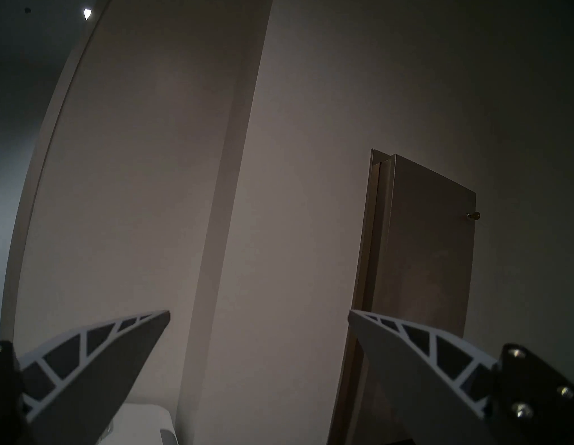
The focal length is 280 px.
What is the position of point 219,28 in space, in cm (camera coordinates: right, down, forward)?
(-19.3, -58.9, 77.2)

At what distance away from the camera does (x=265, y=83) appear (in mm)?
529

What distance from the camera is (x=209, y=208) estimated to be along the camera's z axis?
0.71 meters

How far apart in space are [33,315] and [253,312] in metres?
0.55

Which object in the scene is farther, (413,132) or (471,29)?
(471,29)

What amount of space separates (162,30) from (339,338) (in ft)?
3.04

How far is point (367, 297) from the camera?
1.809 ft

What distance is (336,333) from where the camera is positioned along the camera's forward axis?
1.788 ft

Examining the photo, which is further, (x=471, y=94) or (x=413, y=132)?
(x=471, y=94)

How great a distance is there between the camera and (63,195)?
573 millimetres

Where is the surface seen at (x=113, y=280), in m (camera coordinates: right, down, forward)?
(-0.420, 0.139, 0.603)

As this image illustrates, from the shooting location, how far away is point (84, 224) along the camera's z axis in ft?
1.93

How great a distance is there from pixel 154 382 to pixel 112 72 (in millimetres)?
822

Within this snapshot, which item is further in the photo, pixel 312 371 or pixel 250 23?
pixel 250 23

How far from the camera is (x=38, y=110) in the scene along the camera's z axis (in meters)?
1.66

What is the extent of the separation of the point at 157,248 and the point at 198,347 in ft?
0.90

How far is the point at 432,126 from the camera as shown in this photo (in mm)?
735

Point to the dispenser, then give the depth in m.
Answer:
(421, 271), 0.585 m
